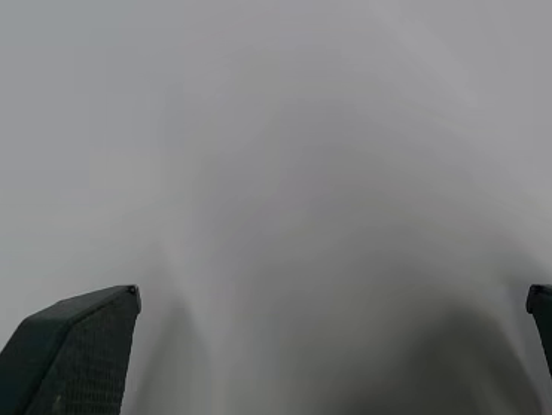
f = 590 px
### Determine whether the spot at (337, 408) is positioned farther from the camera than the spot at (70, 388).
yep

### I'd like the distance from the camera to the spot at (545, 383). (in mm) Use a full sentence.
Judging by eye, the spot at (545, 383) is 99 mm from the camera.

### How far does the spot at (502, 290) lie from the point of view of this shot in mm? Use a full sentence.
Judging by eye, the spot at (502, 290) is 111 mm from the camera.

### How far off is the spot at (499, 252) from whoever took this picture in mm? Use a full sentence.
The camera's distance to the spot at (499, 252) comes out to 115 mm.

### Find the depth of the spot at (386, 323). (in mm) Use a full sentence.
Along the camera's viewing axis, the spot at (386, 323) is 110 mm out.

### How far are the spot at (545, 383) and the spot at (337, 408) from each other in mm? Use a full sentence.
distance from the spot at (545, 383) to the spot at (337, 408) is roughly 37 mm

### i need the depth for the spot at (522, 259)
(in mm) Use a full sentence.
The range from the camera to the spot at (522, 259) is 114 mm.

